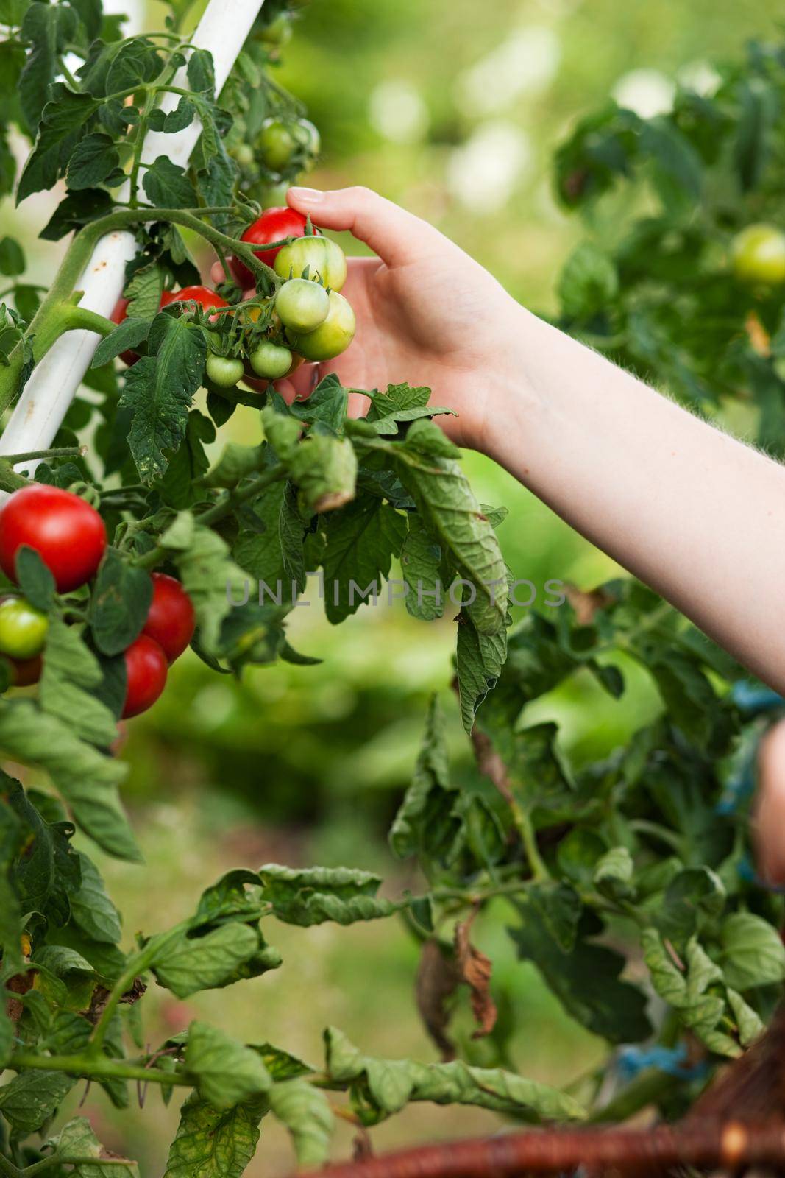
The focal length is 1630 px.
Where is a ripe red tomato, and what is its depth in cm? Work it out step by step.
Pixel: (170, 616)
Opposite edges: (165, 573), (173, 661)
Span in pixels = √((173 - 165)² + (661 - 573)²) = 88 px
Physical span ≈ 4.3 cm
Depth = focal length · physical span / span in pixels = 1630 · 4.3 / 88 = 79.6 cm
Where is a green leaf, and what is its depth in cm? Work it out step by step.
Pixel: (443, 1084)
Opposite edges: (327, 1065), (584, 1110)
Span in pixels = √((584 - 327)² + (1110 - 1065)²) = 261 px
Physical span ≈ 13.2 cm
Depth = focal length · physical span / span in pixels = 1630 · 13.2 / 261 = 82.4 cm
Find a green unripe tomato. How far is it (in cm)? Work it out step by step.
Pixel: (313, 261)
Opposite edges: (276, 255), (345, 266)
Span in pixels = √((345 - 276)² + (266 - 255)²) = 70 px
Physical span ≈ 3.7 cm
Depth = focal length · physical span / span in pixels = 1630 · 3.7 / 70 = 86.2 cm
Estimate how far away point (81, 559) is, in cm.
76.1
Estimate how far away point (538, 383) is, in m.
1.018
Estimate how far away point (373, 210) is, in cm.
100.0
